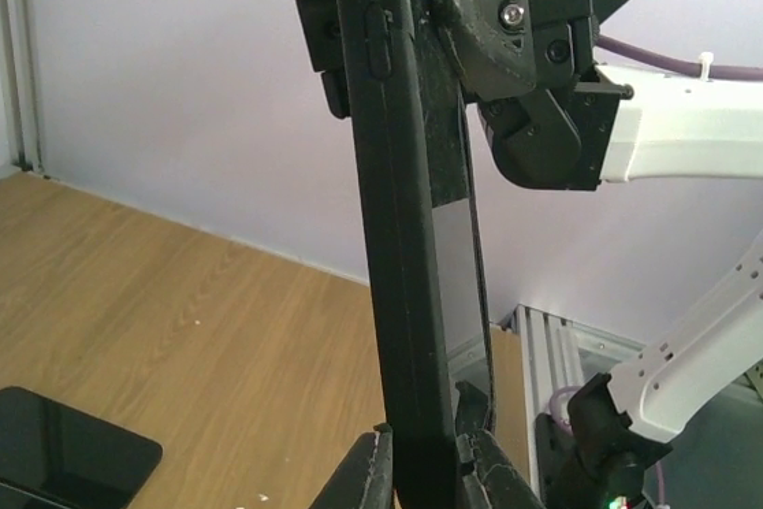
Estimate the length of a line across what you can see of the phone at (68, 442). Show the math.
Real span ≈ 7.3 cm
Endpoints: (46, 498), (80, 413)
Span in pixels = √((80 - 46)² + (498 - 413)²) = 92 px
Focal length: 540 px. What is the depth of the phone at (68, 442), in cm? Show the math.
Distance = focal length · real span / span in pixels = 540 · 7.3 / 92 = 42.8 cm
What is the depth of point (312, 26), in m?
0.192
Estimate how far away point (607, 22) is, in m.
0.589
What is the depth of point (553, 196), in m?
0.711
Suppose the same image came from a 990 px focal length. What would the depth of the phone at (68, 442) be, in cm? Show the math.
Distance = focal length · real span / span in pixels = 990 · 7.3 / 92 = 78.6 cm
